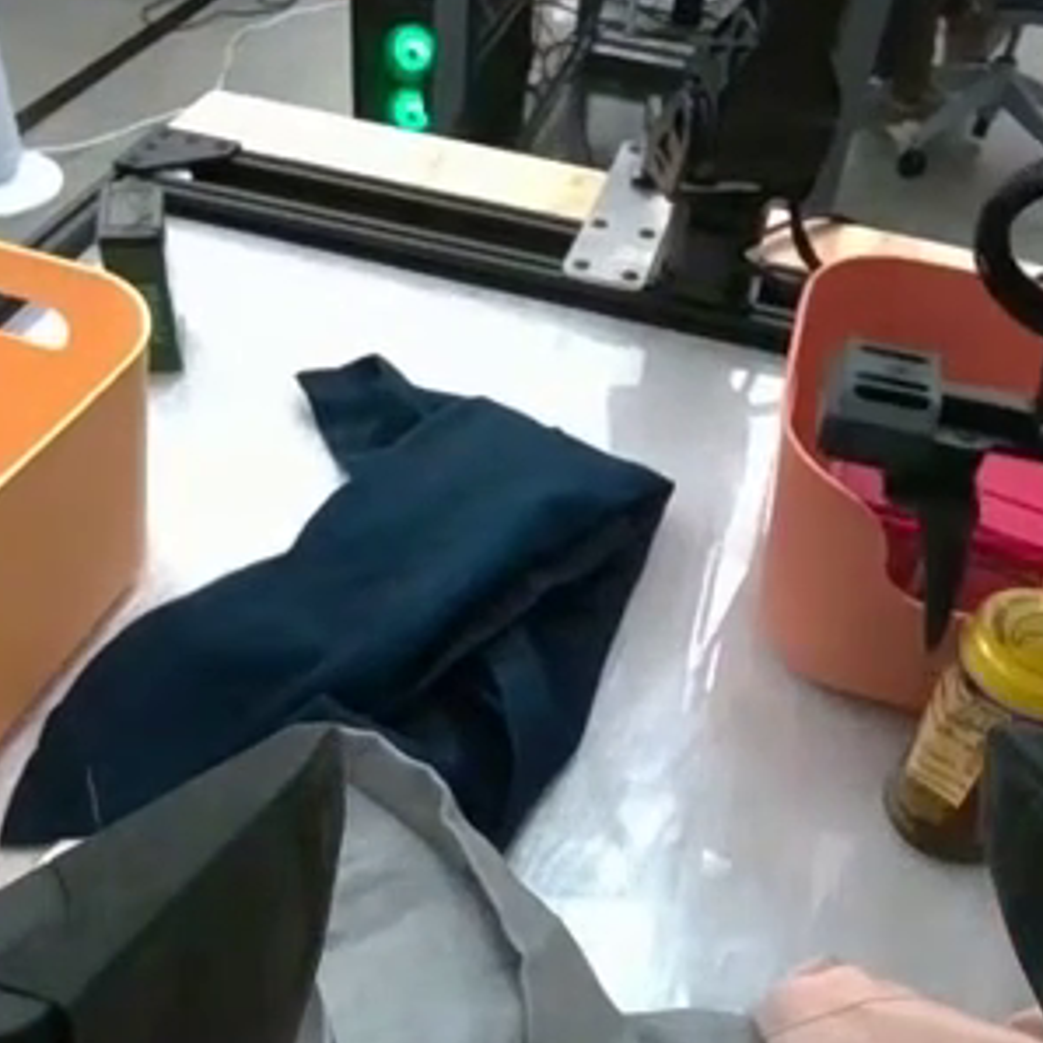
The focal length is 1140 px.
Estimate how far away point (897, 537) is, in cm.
45.0
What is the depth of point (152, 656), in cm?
44.5
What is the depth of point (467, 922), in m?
0.341
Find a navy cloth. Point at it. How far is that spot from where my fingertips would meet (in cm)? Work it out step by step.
Where the fingertips would meet: at (676, 783), depth ≈ 11.0 cm
Navy cloth: at (418, 628), depth ≈ 44.4 cm
Forward = object depth − fingertip depth = 44.4 − 11.0 = 33.4 cm
Right of the fingertips ≈ -7.0 cm
Down from the fingertips ≈ -0.2 cm
Distance = √(forward² + right² + down²) = √(33.4² + (-7.0)² + (-0.2)²) = 34.1 cm
